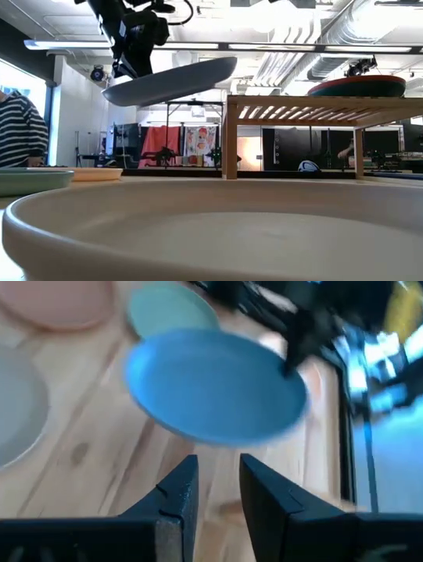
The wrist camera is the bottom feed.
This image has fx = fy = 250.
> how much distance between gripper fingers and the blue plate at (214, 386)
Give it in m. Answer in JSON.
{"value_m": 0.190}
